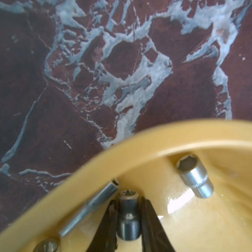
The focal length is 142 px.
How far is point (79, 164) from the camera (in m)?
0.10
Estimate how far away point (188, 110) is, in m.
0.10
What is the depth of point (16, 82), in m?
0.09
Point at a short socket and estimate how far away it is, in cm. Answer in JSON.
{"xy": [195, 178], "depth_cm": 8.2}
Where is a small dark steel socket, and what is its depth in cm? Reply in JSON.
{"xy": [128, 218], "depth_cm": 8.4}
